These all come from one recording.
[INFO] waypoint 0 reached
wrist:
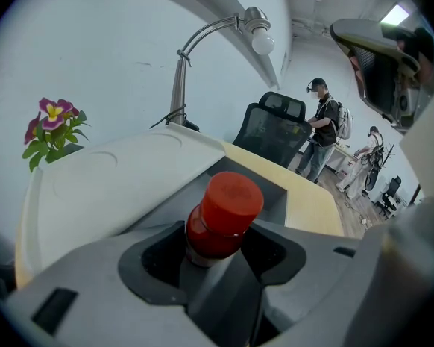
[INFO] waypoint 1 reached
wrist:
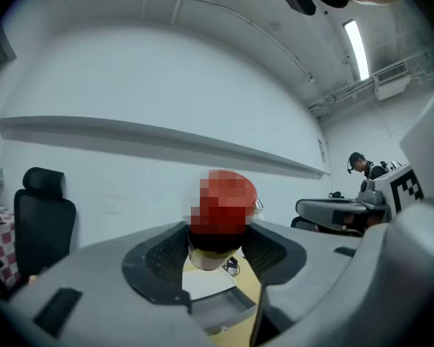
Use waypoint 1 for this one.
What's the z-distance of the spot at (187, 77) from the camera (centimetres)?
72.9
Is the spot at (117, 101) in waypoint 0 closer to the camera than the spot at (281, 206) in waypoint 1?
Yes.
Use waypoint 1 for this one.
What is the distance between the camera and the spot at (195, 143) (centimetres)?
85.8
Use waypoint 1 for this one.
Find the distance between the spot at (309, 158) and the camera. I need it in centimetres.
160.4
